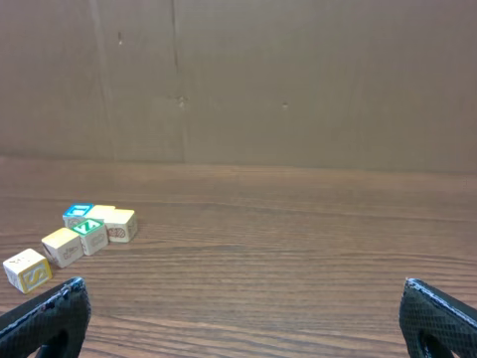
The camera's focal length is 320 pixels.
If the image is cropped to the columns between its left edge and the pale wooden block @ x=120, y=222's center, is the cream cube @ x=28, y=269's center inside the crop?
Yes
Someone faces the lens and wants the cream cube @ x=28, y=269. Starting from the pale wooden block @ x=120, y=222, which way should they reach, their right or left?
Right
